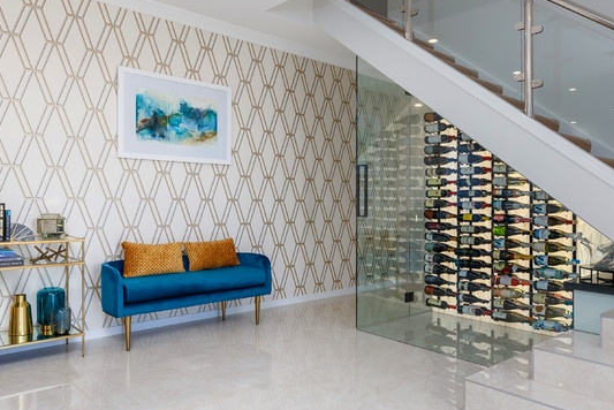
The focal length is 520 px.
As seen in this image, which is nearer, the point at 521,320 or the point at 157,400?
the point at 157,400

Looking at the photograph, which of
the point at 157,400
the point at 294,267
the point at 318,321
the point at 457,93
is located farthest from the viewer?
the point at 294,267

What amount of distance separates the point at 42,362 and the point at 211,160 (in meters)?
2.25

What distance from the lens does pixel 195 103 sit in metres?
4.88

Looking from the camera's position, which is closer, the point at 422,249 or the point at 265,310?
the point at 422,249

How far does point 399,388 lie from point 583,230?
159 centimetres

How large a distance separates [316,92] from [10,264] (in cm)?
362

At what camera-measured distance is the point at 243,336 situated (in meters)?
4.33

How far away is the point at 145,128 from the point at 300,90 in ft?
6.24

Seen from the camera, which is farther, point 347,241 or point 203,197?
point 347,241

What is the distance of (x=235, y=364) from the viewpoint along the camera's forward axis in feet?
11.8

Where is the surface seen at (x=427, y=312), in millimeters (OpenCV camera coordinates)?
(948, 840, 4049)

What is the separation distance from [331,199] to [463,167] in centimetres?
248

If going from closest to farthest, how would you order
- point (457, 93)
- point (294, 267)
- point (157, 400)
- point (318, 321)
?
1. point (157, 400)
2. point (457, 93)
3. point (318, 321)
4. point (294, 267)

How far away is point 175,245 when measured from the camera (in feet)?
14.5

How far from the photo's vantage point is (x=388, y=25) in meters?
4.16

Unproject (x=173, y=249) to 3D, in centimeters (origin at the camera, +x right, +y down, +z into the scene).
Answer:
(-113, 37, 439)

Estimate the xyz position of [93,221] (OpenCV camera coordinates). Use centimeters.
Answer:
(-174, 13, 427)

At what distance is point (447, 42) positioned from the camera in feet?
12.6

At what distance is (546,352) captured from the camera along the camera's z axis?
106 inches

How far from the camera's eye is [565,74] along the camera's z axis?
3273 millimetres

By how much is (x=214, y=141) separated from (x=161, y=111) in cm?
60

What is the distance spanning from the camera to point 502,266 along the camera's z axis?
3.76 m
